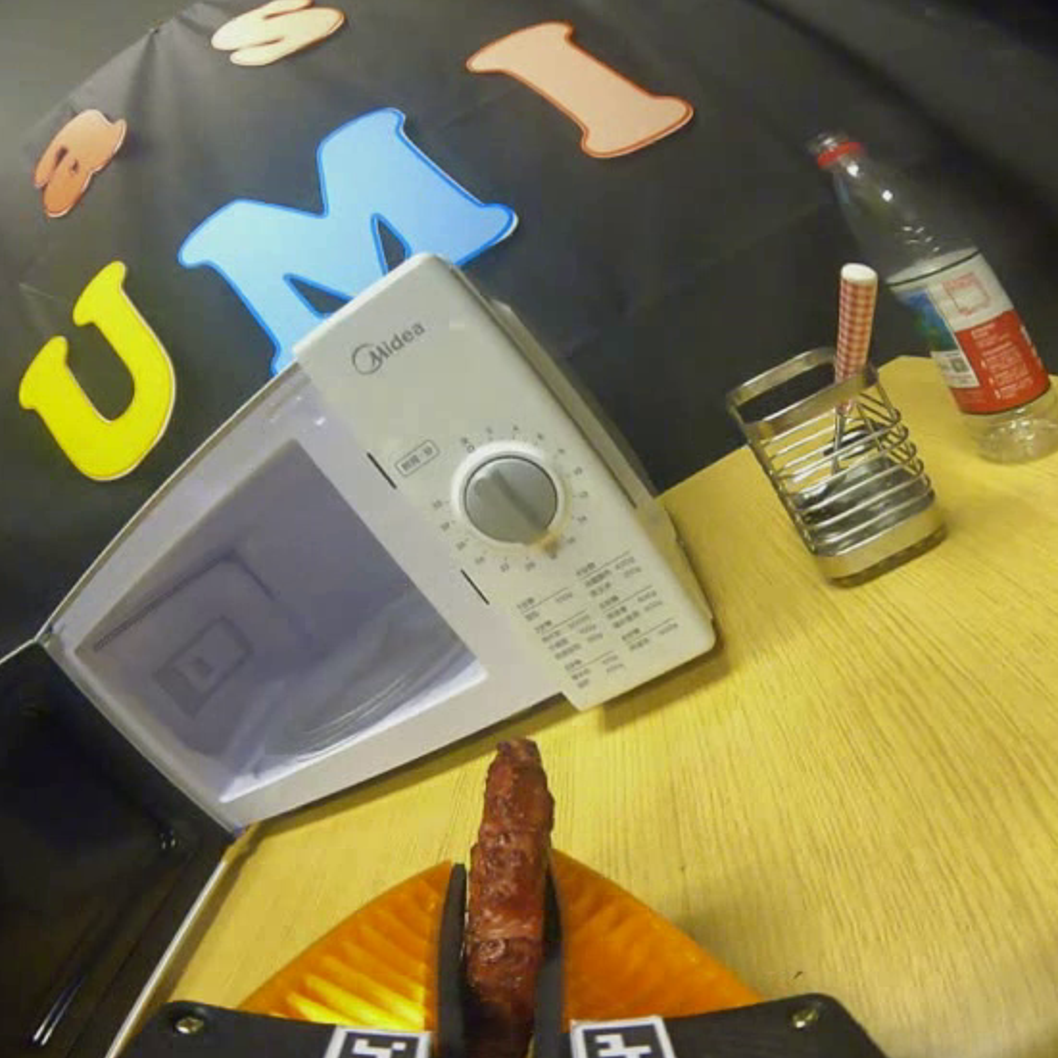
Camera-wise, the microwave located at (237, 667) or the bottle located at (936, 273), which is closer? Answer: The bottle
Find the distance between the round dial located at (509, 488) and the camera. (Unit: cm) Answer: 25cm
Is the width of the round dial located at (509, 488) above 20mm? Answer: Yes
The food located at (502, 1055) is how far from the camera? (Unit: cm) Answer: 8cm
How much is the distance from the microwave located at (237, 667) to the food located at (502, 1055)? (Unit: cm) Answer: 50cm
